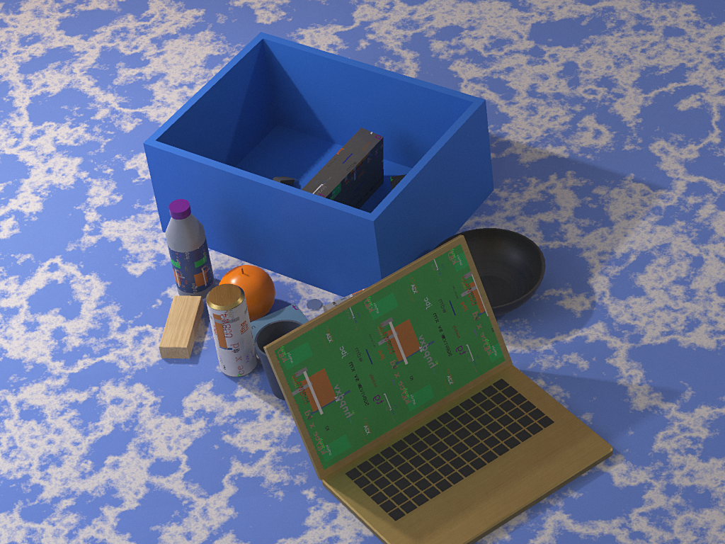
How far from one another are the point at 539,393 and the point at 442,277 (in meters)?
0.20

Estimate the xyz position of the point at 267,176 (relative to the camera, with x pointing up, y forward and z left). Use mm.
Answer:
(145, 3504, 145)

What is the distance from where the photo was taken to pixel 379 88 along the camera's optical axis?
11.186 feet

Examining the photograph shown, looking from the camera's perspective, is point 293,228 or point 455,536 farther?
point 293,228

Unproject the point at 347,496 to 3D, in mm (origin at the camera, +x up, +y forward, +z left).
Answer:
(-291, 2976, 20)

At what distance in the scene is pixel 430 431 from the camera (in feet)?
10.00

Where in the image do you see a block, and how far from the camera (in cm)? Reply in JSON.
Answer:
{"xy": [181, 327], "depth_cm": 323.9}

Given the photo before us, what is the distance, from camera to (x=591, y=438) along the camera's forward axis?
3005 mm

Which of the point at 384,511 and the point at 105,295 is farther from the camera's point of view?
the point at 105,295

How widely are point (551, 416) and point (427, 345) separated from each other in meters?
0.19

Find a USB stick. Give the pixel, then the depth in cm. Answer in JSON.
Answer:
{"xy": [285, 180], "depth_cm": 345.4}

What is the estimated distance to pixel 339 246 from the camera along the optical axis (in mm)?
3215

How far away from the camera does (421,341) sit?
305.3 centimetres

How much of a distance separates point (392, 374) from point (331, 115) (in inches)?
24.00

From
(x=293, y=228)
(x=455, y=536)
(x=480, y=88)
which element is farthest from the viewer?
(x=480, y=88)

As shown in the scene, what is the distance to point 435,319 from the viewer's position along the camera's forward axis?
3059 mm

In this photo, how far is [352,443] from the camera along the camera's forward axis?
118.88 inches

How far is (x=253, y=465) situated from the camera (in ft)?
10.02

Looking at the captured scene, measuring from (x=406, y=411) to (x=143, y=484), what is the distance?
0.36 m
